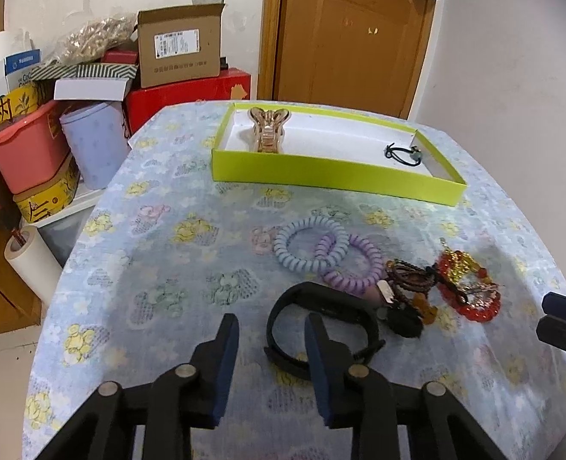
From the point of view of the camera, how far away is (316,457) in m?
0.09

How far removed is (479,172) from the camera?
14.62 inches

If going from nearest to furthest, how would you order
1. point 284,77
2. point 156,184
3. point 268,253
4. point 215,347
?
point 215,347 → point 268,253 → point 156,184 → point 284,77

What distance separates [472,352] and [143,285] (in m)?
0.24

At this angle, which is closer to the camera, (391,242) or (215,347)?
(215,347)

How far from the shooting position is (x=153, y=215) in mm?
202

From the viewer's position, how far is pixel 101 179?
627 millimetres

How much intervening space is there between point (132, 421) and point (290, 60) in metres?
1.08

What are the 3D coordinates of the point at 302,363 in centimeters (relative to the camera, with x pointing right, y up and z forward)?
(1.0, -6.5, 11.7)

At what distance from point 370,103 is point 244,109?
107.6 centimetres

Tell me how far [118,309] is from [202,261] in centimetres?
6.7

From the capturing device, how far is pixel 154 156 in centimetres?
27.2

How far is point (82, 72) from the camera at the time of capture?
0.44 m

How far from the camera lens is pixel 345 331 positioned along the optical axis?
14.6 centimetres

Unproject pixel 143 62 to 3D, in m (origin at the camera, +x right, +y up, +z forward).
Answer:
(-0.382, 0.487, 0.557)

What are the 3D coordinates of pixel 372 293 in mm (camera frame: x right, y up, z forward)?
(57, -39, 157)

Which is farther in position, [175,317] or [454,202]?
[454,202]

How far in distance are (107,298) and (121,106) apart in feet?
2.31

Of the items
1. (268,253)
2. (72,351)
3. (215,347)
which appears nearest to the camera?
(215,347)

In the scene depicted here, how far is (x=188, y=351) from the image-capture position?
12.7 cm

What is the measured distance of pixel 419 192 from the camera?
0.25 meters

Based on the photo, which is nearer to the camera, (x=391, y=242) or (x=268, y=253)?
(x=268, y=253)

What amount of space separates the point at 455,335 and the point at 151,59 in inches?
33.66
